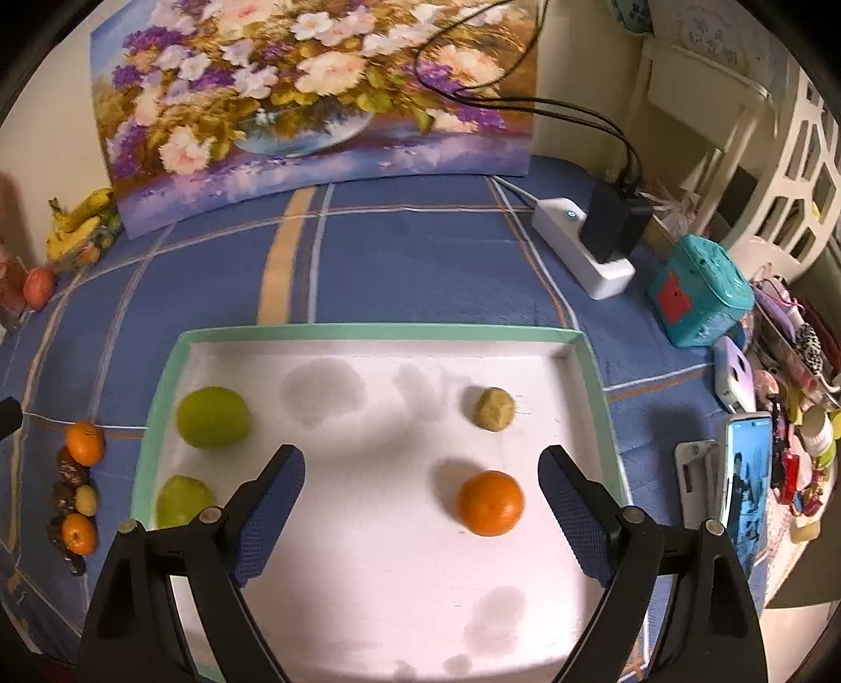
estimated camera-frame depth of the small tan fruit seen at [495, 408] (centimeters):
17.7
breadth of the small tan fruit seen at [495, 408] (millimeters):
23
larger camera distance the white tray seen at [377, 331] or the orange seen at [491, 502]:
white tray
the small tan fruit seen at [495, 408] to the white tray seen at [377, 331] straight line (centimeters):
8.5
